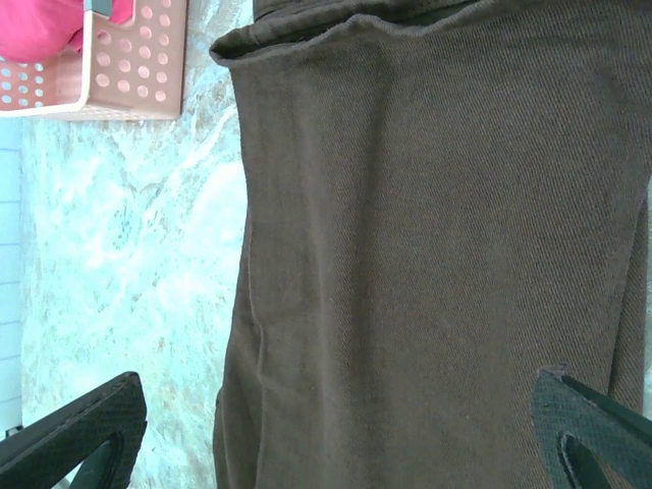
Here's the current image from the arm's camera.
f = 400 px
Looking at this photo, is the surface at (428,163) or the surface at (74,137) farther from where the picture was taken?
the surface at (74,137)
What depth does the camera see the surface at (548,355) at?
7.5 in
How far from the camera would you say the surface at (508,473) is?
8.1 in
Distance of the surface at (482,215) from the lens?
7.8 in
More than 6 in between the camera and the surface at (384,370)?
yes
What's the range from the camera to the surface at (320,395)?
10.4 in
